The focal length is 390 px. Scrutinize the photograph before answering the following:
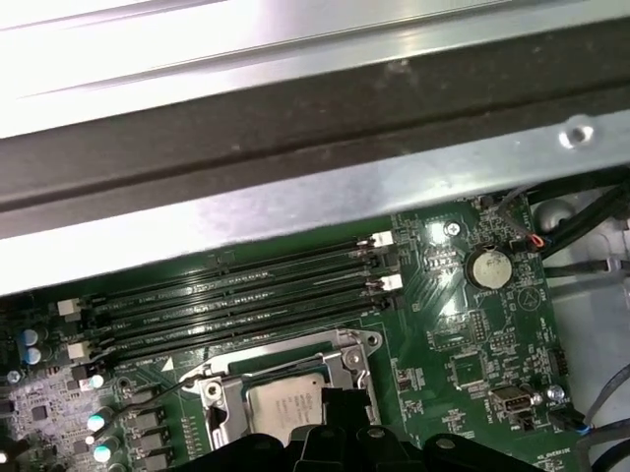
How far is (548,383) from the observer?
0.201 meters

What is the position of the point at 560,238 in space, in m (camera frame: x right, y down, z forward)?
(0.135, -0.002, 0.212)

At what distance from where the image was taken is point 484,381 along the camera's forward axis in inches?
7.86

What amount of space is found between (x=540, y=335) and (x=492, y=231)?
0.060m

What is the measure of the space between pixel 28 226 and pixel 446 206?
0.609 ft

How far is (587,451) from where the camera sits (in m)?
0.189

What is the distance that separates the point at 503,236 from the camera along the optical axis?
7.96 inches

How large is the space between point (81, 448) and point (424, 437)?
172 millimetres

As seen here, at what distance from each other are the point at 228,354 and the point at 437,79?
0.174 m

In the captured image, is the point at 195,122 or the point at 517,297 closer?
the point at 195,122

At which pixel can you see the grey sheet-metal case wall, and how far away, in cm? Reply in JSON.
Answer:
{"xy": [296, 197], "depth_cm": 4.9}

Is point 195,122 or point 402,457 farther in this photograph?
point 402,457

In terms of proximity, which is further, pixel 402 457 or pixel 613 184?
pixel 613 184

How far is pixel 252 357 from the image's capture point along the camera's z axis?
194mm

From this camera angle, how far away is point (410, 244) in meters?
0.200

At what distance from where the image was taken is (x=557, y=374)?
197 millimetres

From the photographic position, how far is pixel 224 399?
18.3cm

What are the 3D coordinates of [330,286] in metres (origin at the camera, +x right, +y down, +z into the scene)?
(0.008, 0.023, 0.195)
